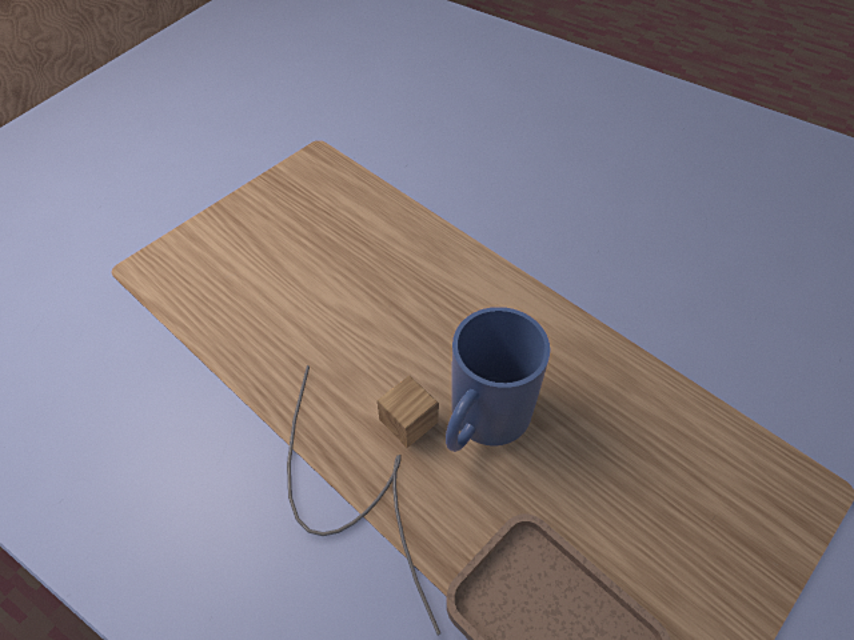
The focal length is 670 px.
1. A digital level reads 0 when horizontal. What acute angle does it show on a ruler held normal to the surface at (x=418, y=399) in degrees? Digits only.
90
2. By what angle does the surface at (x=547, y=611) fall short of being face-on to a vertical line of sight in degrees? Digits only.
0
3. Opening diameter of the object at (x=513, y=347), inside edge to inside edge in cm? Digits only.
7
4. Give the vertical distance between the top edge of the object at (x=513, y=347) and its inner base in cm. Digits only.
10
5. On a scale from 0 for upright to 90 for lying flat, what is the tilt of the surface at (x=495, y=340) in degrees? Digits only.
1
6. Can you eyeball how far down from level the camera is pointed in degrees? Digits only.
53
